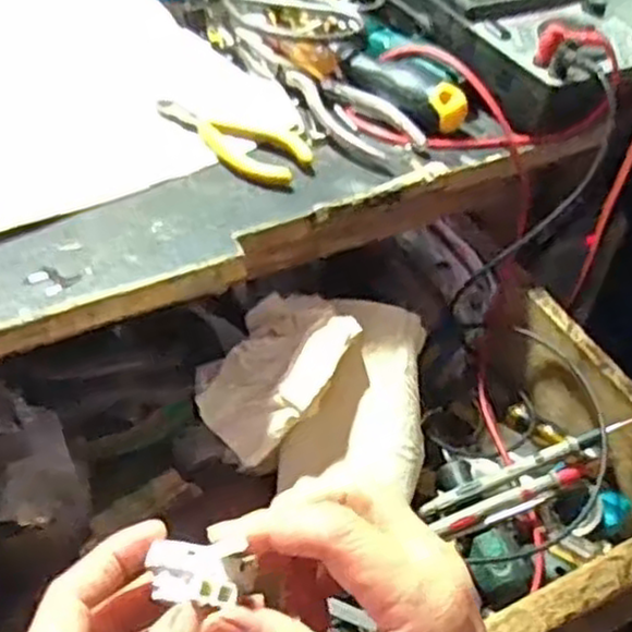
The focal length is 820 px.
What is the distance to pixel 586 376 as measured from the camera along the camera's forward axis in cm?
50.8

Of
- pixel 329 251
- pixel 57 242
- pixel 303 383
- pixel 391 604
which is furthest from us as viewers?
pixel 329 251

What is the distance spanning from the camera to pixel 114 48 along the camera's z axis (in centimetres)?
51.9

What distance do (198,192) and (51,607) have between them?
238 mm

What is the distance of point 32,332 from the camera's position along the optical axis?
36.5cm

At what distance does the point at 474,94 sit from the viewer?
19.81 inches

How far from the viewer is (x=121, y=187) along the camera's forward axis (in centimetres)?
44.2

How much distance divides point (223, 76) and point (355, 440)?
0.232 m

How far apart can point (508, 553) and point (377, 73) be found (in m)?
0.291

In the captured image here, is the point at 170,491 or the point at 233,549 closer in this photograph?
the point at 233,549

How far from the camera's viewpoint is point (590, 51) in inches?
19.24

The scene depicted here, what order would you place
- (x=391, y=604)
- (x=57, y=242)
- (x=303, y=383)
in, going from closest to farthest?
1. (x=391, y=604)
2. (x=57, y=242)
3. (x=303, y=383)

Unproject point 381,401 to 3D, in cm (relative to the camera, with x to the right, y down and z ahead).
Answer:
(3.8, 5.1, 47.8)

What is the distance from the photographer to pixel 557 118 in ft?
1.618

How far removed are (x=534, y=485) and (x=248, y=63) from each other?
312 millimetres

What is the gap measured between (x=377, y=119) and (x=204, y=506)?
253 mm

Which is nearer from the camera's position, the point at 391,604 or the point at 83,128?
the point at 391,604

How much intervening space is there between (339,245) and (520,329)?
0.131 m

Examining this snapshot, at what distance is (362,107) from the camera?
0.506m

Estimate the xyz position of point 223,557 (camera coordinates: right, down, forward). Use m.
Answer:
(-0.035, 0.091, 0.301)

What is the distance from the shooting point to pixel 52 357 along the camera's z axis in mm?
486

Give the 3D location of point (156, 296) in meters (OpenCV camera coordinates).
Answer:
(-0.077, -0.009, 0.396)

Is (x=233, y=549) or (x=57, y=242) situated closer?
(x=233, y=549)
